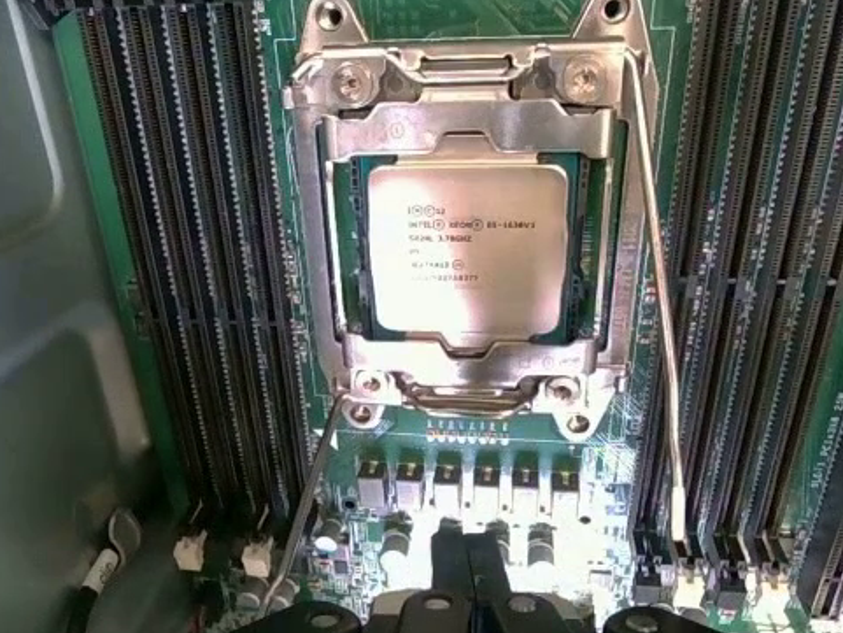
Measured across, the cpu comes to 4.4 cm.
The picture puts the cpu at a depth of 15.2 cm.
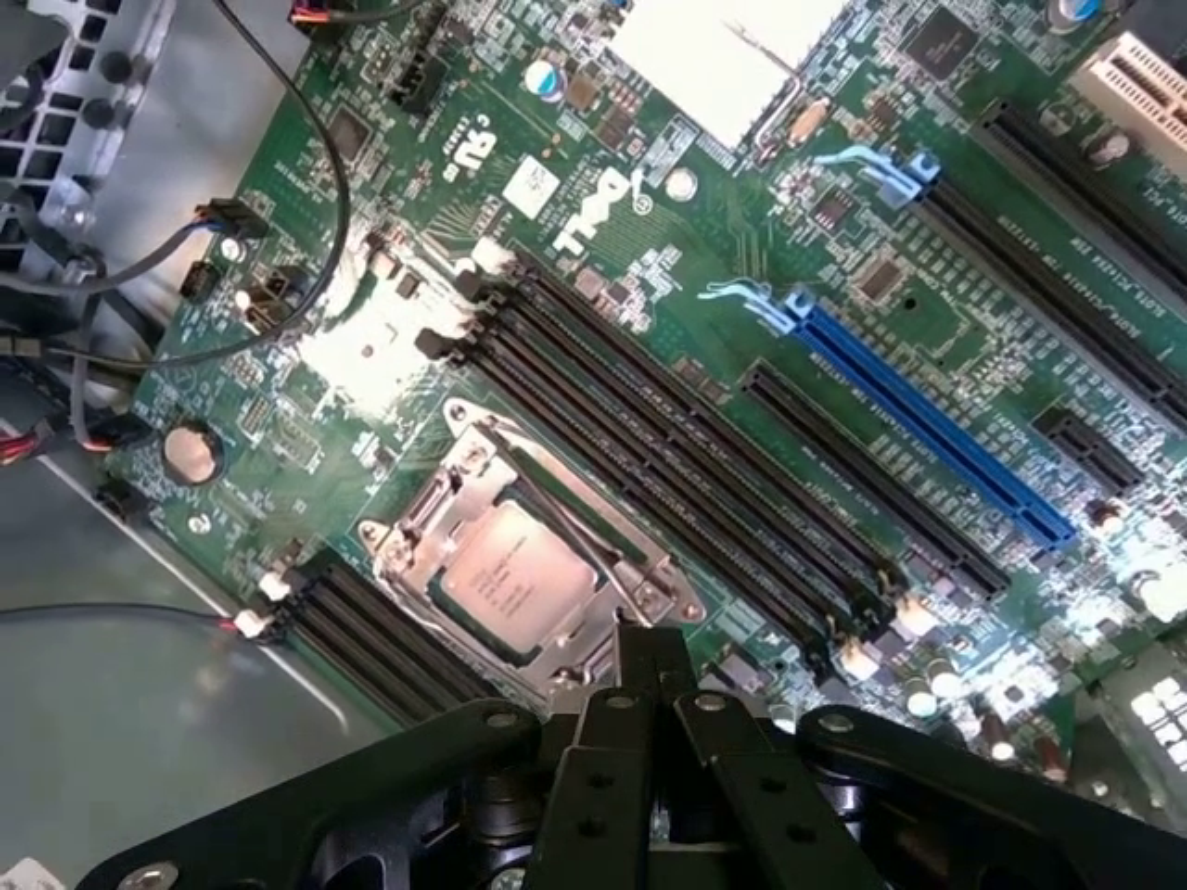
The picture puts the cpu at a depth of 23.2 cm.
